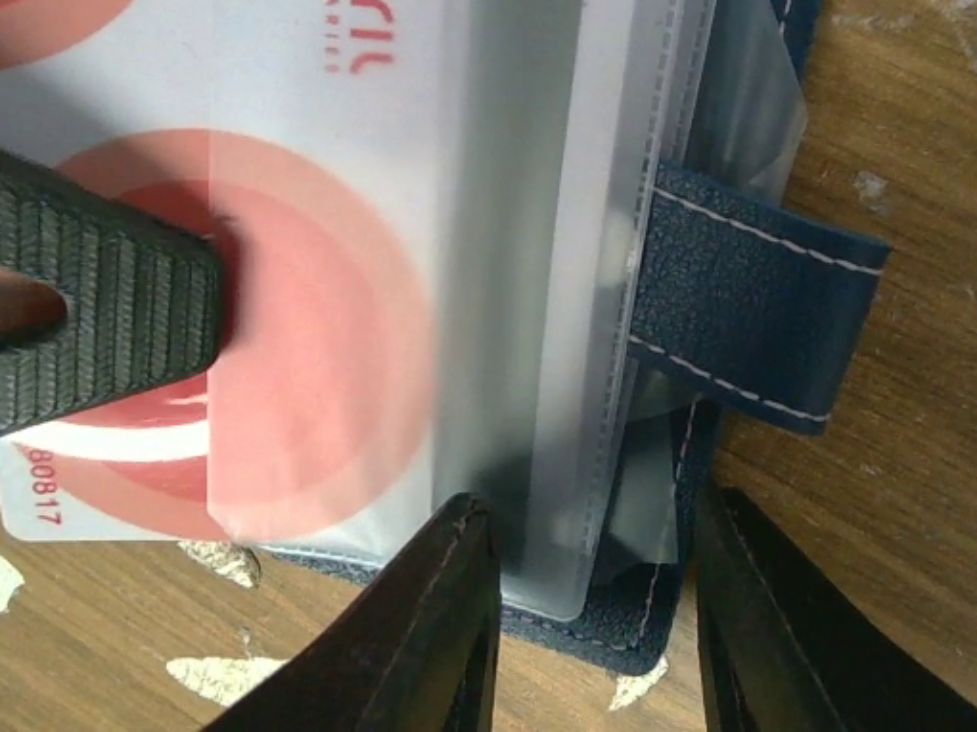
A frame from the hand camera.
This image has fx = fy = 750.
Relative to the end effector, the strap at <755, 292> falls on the right.
